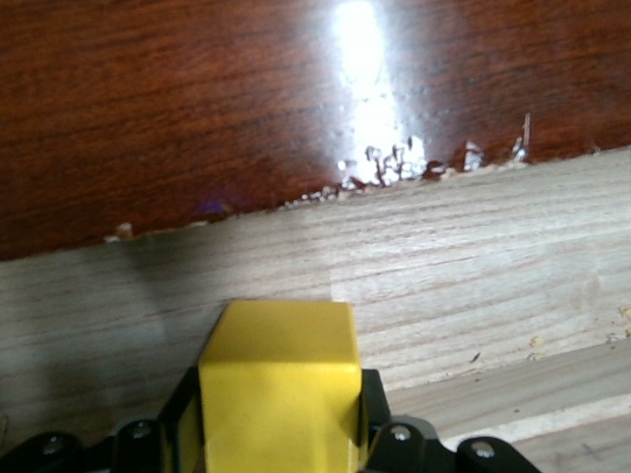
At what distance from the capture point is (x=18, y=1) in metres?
0.087

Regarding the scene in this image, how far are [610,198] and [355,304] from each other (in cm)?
13.1

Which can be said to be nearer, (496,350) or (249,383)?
(249,383)

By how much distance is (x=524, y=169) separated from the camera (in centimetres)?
20.1

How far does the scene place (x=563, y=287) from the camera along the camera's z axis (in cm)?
21.2

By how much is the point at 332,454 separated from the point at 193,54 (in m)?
0.119

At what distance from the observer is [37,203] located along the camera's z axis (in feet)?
0.302

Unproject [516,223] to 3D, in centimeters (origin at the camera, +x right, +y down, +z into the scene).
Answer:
(9.1, -0.6, 20.4)

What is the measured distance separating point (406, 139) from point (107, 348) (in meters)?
0.151

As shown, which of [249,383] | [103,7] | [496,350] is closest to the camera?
[103,7]

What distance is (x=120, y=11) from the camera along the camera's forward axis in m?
0.090

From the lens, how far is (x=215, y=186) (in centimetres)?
9.7

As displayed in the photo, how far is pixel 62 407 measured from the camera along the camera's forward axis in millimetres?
186

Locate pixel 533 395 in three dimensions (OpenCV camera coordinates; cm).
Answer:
(9.3, 6.8, 19.2)

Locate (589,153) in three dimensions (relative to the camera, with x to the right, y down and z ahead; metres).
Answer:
(0.067, -0.020, 0.109)

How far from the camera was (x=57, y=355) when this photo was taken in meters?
0.183

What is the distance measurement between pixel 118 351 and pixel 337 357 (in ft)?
0.330

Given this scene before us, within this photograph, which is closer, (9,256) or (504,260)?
(9,256)

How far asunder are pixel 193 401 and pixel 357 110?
3.85 inches

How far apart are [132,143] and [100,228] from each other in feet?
0.063

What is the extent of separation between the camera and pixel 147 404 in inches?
7.54

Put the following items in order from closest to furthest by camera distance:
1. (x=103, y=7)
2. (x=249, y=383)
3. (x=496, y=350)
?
(x=103, y=7), (x=249, y=383), (x=496, y=350)

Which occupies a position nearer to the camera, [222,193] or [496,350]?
[222,193]
